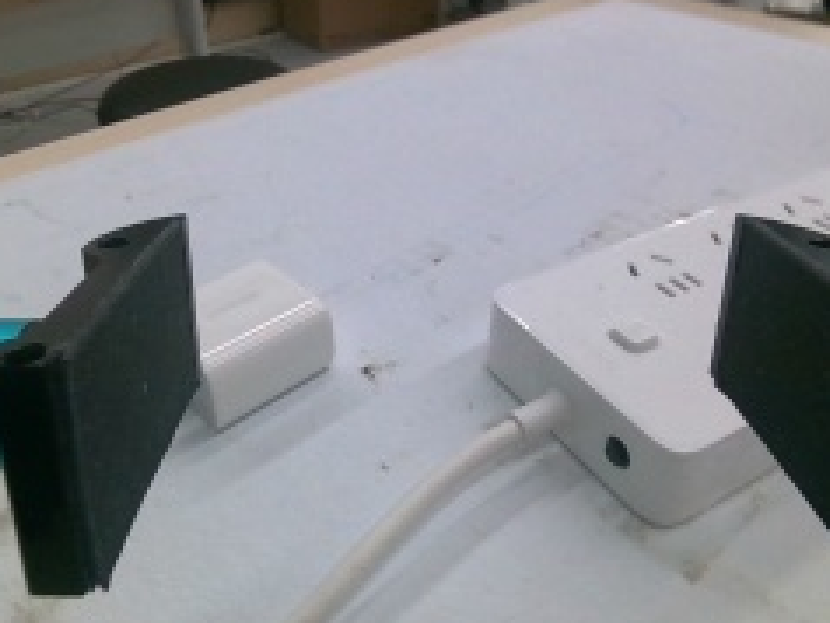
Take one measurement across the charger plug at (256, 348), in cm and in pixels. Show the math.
Physical size ≈ 4.5 cm
Edges: (219, 282), (283, 395)
Size in pixels = √((283 - 219)² + (395 - 282)²) = 130 px
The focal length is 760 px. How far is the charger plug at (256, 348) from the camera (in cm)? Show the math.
Distance = focal length × physical size / size in pixels = 760 × 4.5 / 130 = 26.3 cm
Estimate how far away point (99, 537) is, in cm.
7.3
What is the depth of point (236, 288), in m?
0.265
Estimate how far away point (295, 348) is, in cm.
25.3
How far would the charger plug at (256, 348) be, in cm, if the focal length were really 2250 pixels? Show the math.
Distance = focal length × physical size / size in pixels = 2250 × 4.5 / 130 = 77.9 cm
